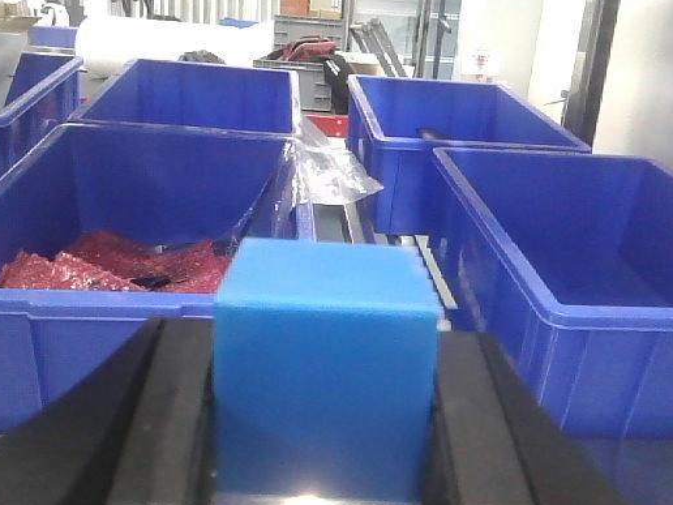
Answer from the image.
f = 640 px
Tell me how far into the scene the spot at x=295, y=341 sits, measured from the camera. Use mm. Just the number.
94
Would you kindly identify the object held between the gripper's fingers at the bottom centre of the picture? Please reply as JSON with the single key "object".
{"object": "block"}
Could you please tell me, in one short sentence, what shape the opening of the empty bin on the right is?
The opening of the bin is rectangular.
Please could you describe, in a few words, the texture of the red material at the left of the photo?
Crumpled and shiny
Give me the depth of the spot at x=88, y=144. Use mm. Just the number.
900
Distance from the mid-blue block @ x=324, y=364 to the spot at x=111, y=480, in mm? Just the number.
33
